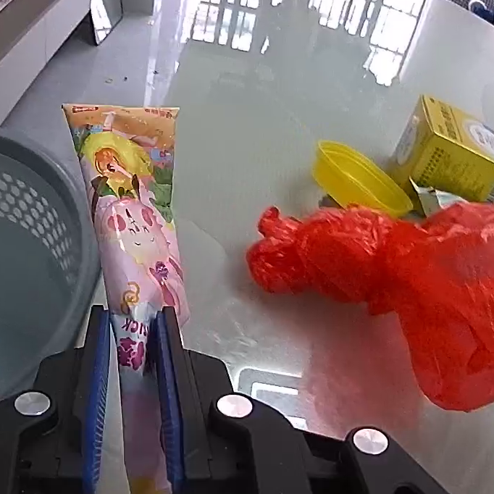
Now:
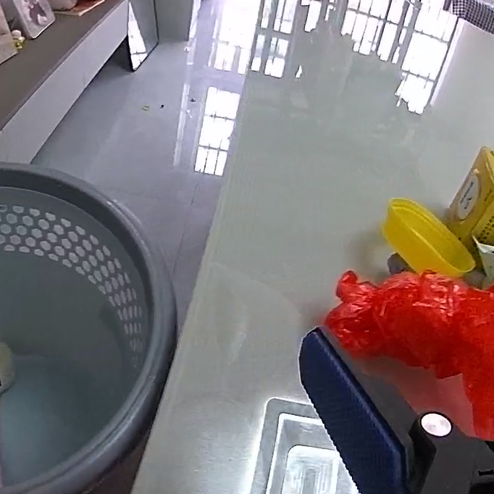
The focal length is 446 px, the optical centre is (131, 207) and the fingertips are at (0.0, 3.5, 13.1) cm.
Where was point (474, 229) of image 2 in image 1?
[413, 173]
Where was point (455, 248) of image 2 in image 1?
[392, 190]
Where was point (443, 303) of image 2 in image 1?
[366, 235]
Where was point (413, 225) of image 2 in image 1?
[346, 168]
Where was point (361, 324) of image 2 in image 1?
[284, 259]
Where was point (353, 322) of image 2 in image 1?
[276, 256]
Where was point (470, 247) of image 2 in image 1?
[408, 190]
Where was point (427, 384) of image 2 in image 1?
[361, 322]
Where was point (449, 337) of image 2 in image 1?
[376, 271]
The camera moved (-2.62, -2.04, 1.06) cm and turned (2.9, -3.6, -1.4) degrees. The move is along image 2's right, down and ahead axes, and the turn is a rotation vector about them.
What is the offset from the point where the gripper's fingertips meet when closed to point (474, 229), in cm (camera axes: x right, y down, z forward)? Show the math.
In image 1: (413, 173)
Lens distortion: too large to triangulate
Depth by eye ≈ 23.9 cm
Right of the camera ≈ 23.6 cm
Down from the camera ≈ 1.5 cm
From the fingertips = (right, down, depth) - fingertips = (23.6, 1.5, 23.9) - (0.0, 3.5, 13.1) = (23.6, -2.0, 10.8) cm
Between the fingers? no
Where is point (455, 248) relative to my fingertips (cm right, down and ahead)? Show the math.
In image 1: (392, 190)
Lens distortion: too large to triangulate
Depth by eye ≈ 24.9 cm
Right of the camera ≈ 22.5 cm
Down from the camera ≈ 2.8 cm
From the fingertips = (right, down, depth) - fingertips = (22.5, 2.8, 24.9) - (0.0, 3.5, 13.1) = (22.5, -0.7, 11.8) cm
Between the fingers? no
